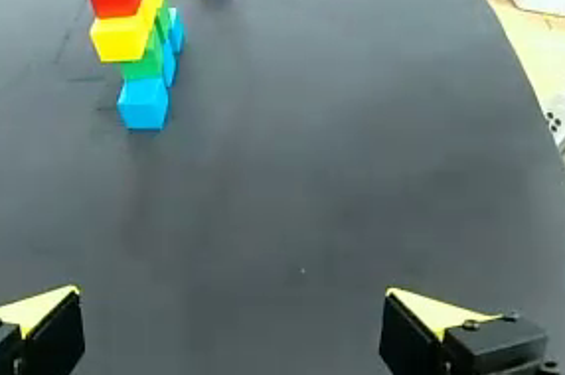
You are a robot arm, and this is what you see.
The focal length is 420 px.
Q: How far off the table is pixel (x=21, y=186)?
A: 0.0 cm
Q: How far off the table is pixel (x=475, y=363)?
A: 17.6 cm
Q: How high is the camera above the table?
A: 25.4 cm
